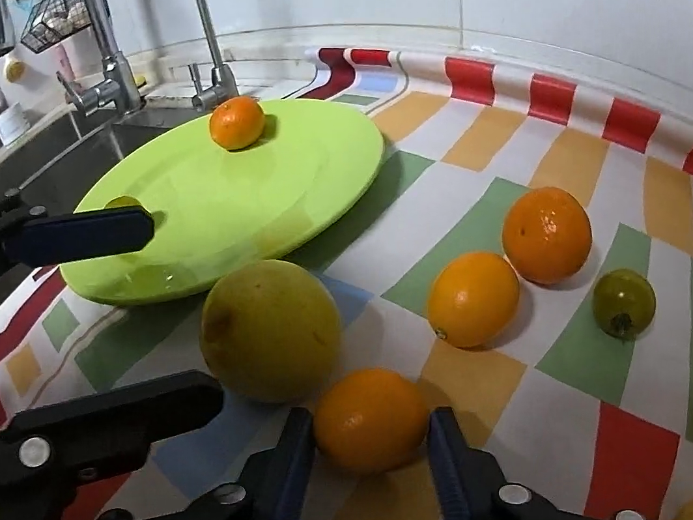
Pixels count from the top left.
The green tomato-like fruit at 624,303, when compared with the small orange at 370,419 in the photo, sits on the right.
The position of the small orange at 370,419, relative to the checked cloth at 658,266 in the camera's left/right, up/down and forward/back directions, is 14.9 cm left, 5.2 cm down and 6.2 cm back.
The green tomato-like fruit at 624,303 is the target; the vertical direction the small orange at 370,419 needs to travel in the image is up.
